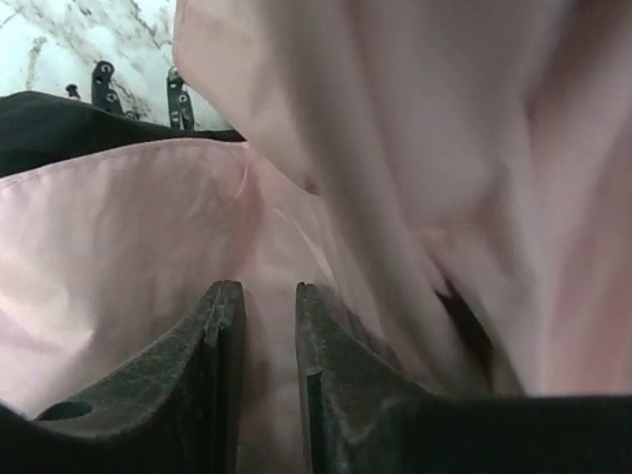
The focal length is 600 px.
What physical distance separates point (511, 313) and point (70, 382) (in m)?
0.124

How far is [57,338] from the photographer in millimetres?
162

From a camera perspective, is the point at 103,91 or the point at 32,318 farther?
the point at 103,91

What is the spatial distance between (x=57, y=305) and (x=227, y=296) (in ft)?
0.200

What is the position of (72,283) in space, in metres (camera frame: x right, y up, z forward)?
(-0.067, -0.013, 0.161)

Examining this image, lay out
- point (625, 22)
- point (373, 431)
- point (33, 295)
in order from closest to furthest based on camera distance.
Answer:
point (373, 431) < point (33, 295) < point (625, 22)

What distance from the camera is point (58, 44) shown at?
226 mm

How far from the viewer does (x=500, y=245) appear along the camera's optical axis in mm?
175

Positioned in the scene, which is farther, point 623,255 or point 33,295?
point 623,255

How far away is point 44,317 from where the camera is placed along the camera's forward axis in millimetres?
162

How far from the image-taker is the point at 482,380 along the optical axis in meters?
0.173

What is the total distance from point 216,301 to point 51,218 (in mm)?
64

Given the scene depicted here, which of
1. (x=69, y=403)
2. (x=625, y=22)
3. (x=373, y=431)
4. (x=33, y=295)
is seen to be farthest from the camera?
(x=625, y=22)

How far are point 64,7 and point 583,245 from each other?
0.695 feet

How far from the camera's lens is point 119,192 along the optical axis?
16.3 centimetres

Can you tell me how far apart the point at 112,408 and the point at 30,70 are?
19.8 centimetres

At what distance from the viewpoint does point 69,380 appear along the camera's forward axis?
0.160 meters

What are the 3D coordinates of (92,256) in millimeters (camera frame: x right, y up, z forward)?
(-61, -5, 161)

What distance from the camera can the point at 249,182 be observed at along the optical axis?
0.588 feet

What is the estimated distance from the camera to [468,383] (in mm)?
170

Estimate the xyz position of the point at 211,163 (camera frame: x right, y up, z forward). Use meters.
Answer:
(-0.031, 0.022, 0.174)

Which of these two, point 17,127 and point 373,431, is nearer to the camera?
point 373,431

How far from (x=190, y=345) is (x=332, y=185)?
73 millimetres
